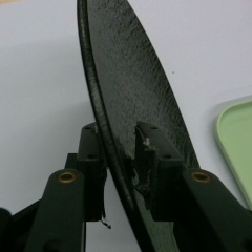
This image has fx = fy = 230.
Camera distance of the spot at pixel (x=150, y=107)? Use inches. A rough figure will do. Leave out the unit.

7

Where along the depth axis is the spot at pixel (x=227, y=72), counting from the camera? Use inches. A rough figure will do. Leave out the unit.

12

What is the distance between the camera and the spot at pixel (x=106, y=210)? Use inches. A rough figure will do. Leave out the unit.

9

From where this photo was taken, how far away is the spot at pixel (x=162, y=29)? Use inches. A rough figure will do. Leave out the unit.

13

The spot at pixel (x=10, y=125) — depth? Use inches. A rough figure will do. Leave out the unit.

9

